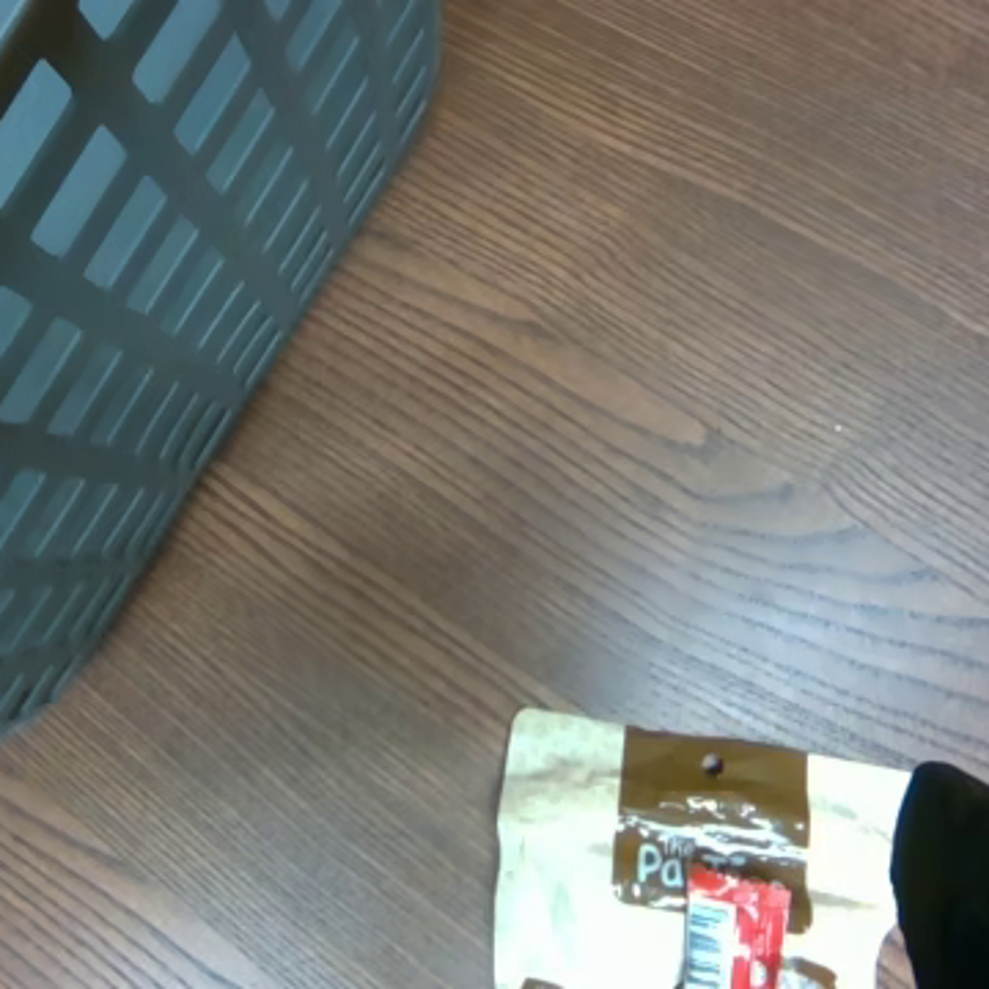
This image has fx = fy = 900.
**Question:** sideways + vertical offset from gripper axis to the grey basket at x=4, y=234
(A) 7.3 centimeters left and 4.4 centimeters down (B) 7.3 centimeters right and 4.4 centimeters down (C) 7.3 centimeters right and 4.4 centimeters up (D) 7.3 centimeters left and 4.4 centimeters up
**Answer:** (D) 7.3 centimeters left and 4.4 centimeters up

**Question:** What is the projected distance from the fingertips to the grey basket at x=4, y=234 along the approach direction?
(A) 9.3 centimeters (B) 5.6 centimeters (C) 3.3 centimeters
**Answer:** (A) 9.3 centimeters

